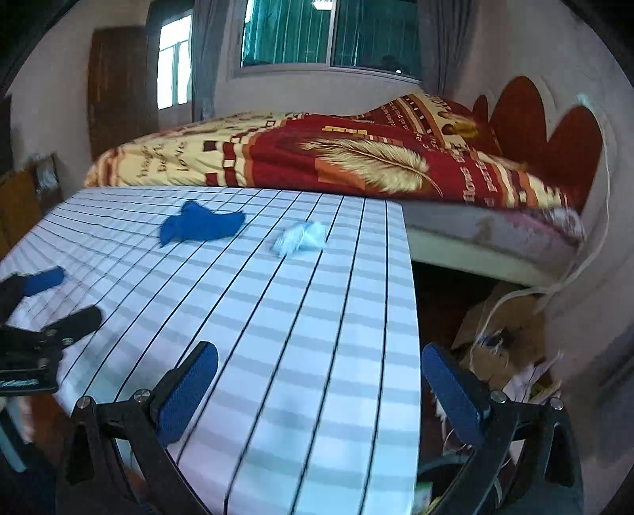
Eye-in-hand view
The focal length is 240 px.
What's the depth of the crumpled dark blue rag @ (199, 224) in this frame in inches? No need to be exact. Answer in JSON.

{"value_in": 13}

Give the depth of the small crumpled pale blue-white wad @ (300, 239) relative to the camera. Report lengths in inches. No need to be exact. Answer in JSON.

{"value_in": 12}

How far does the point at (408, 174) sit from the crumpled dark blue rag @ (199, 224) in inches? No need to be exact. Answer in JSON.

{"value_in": 17}

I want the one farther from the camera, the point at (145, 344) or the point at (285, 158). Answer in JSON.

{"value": "point at (285, 158)"}

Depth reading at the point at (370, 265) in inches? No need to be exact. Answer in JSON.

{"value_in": 12}

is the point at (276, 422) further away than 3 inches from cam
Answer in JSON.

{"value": true}

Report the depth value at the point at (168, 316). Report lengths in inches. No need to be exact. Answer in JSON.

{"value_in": 9}

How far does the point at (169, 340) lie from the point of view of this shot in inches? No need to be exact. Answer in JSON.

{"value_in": 8}

